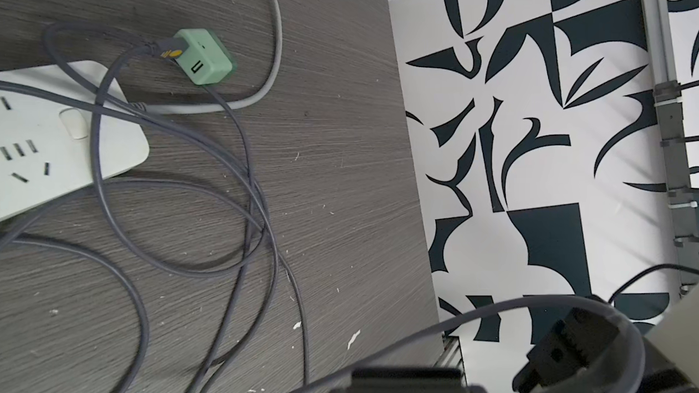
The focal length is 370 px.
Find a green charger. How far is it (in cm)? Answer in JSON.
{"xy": [203, 57], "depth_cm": 32.8}
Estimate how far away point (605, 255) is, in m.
0.69
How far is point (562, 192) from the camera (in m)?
0.71
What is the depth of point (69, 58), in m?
0.27
